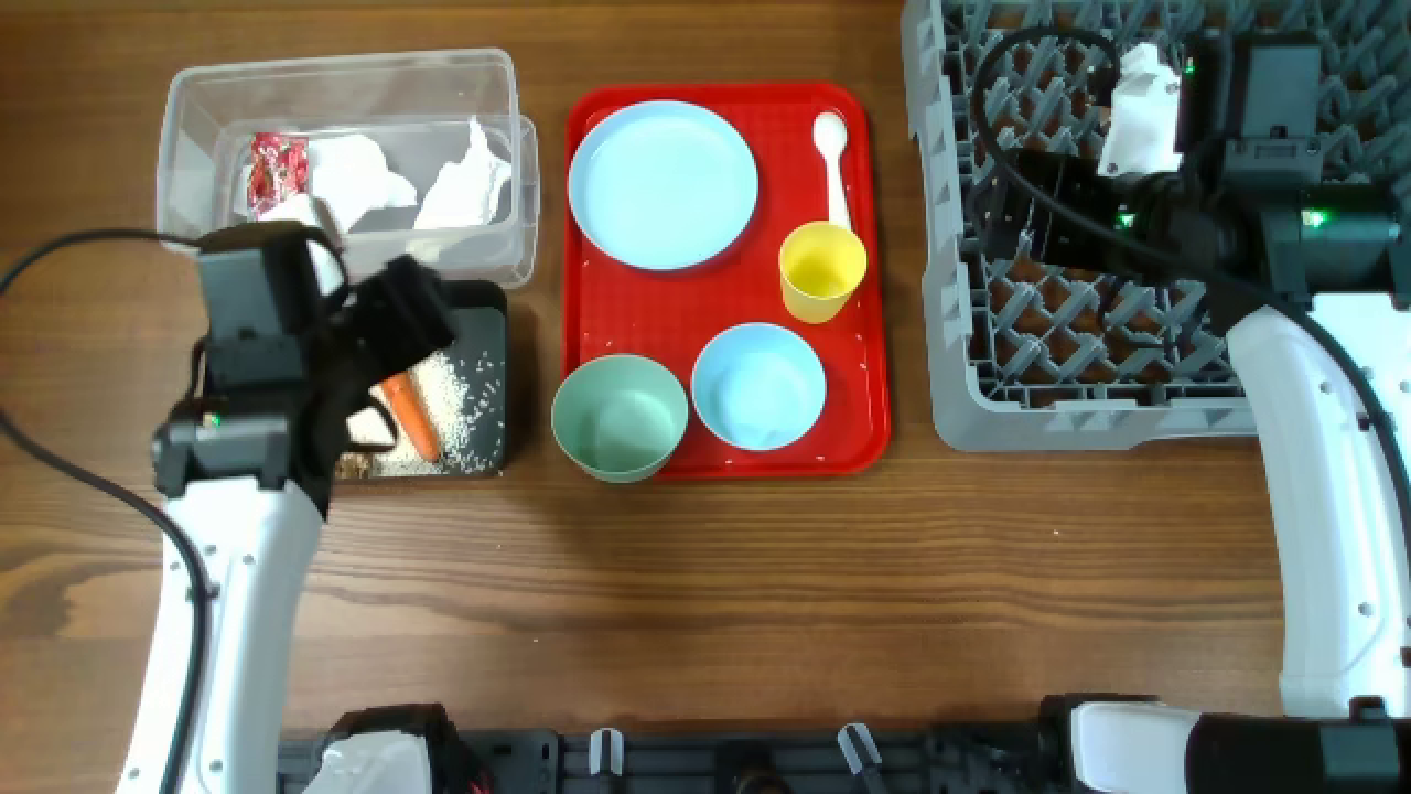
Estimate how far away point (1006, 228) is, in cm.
63.0
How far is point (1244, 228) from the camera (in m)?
0.459
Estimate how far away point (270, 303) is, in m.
0.535
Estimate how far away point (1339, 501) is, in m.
0.415
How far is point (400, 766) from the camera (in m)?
0.638
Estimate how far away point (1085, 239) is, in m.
0.612
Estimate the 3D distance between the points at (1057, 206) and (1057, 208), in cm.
0.1
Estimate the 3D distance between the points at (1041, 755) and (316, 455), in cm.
52.2
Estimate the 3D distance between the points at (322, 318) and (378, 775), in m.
0.278
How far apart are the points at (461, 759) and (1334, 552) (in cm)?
57.2
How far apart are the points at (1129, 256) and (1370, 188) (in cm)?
13.7
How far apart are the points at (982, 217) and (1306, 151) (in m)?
0.208
